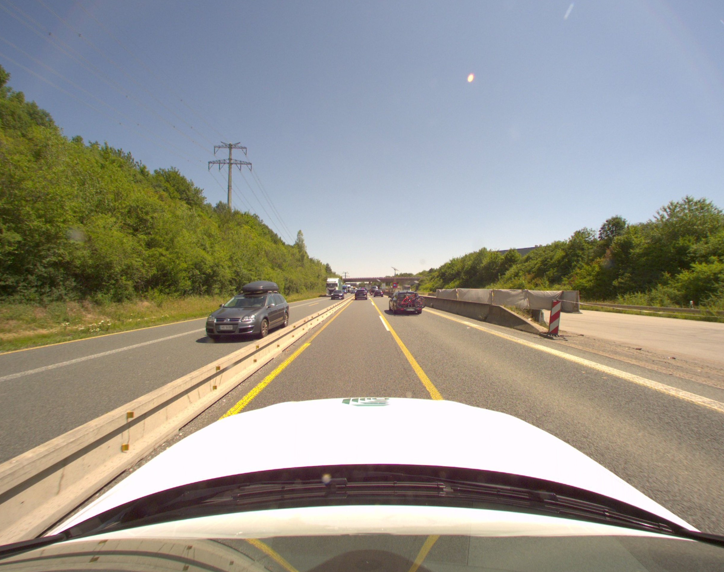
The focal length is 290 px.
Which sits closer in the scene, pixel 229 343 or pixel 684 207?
pixel 229 343

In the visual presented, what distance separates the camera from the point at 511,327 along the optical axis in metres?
11.0

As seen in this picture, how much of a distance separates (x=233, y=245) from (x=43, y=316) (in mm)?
25938

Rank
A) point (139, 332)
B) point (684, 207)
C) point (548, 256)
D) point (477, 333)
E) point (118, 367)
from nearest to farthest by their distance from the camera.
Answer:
point (118, 367) → point (477, 333) → point (139, 332) → point (684, 207) → point (548, 256)

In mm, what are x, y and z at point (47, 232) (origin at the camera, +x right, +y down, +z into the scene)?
(-12336, -2068, 11374)

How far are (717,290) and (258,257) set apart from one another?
4555 cm

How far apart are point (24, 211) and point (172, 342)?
8.19m

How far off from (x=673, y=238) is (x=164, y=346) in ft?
149

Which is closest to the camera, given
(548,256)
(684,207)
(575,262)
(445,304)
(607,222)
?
(445,304)

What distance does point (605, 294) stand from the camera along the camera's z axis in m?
33.8

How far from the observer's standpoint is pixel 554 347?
292 inches

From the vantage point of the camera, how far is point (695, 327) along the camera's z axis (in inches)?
600

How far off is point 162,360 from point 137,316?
417 inches

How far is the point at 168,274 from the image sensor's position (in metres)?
18.9

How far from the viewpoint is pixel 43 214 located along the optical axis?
11.4 m

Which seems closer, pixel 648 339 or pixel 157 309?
pixel 648 339

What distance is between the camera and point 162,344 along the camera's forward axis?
27.0ft

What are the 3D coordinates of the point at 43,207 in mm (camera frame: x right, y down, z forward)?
(-12673, -3073, 11560)

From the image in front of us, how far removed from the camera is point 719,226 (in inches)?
1096

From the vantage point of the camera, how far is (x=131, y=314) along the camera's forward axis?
1436cm

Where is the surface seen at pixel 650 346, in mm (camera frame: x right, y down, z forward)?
(8406, 1758, 8448)

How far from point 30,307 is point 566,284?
171 ft

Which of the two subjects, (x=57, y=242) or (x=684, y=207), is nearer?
(x=57, y=242)
